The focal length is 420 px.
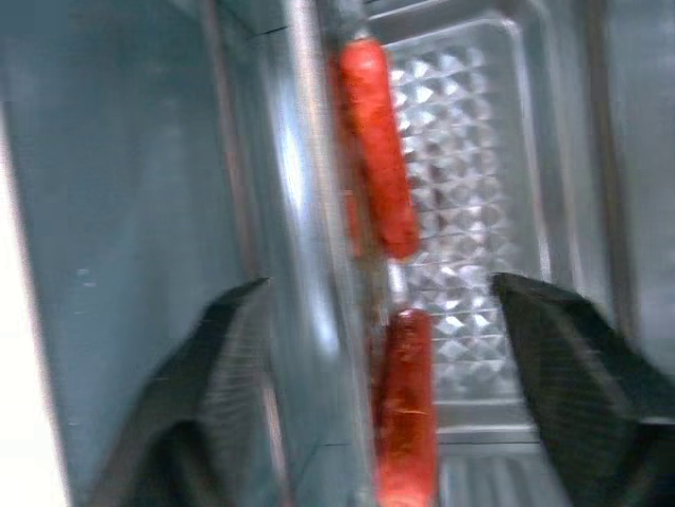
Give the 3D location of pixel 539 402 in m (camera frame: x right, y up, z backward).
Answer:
(0.040, -0.029, -0.080)

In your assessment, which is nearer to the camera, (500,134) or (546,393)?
(546,393)

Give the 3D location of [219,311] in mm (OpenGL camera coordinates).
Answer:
(-21, -11, -77)

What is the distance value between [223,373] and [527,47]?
0.266 meters

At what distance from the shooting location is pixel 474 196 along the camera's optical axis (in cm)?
27.2

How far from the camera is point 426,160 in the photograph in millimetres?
278

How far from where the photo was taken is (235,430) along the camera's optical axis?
6.9 centimetres

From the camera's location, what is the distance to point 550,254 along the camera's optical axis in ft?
0.851

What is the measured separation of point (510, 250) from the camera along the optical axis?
26.9cm

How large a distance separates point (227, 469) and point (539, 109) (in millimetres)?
264

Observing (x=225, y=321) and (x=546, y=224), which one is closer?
(x=225, y=321)

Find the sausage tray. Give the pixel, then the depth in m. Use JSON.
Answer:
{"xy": [463, 211], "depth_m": 0.274}

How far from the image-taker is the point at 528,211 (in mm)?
265

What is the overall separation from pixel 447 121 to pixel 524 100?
0.047 metres

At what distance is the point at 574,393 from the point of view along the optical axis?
0.067 m

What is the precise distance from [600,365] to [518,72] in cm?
24.2

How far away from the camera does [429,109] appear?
275 mm
